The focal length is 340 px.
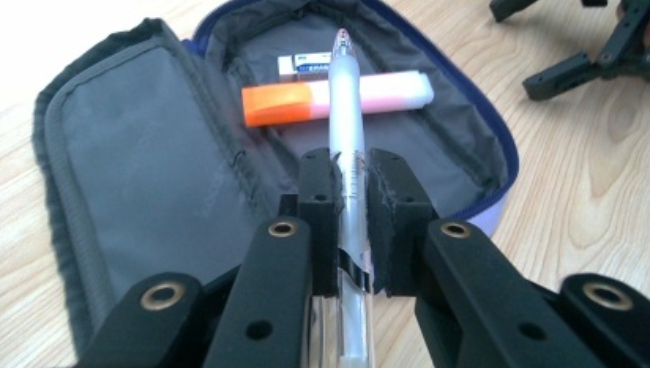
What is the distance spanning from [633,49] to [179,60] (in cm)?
28.4

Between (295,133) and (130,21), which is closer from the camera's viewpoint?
(295,133)

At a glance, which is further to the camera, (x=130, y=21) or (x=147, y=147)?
(x=130, y=21)

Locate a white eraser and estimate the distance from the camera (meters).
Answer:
(305,65), 0.237 meters

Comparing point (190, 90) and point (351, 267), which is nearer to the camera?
point (351, 267)

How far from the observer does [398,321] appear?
6.86 inches

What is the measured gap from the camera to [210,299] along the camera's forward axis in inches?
2.57

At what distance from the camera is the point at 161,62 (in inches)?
8.07

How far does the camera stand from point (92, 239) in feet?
0.558

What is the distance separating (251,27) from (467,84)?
0.523 ft

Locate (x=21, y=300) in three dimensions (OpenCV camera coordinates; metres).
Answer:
(-0.150, 0.058, 0.170)

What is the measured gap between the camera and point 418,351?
0.168 metres

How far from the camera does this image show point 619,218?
21.1 centimetres

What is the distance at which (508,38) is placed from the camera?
296 millimetres

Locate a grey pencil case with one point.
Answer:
[153,160]

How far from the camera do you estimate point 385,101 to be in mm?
214

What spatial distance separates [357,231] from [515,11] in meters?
0.302

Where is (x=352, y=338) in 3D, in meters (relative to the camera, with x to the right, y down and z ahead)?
(0.007, 0.037, 0.081)

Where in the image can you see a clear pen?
(346, 136)

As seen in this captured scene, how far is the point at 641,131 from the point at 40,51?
44.9 centimetres
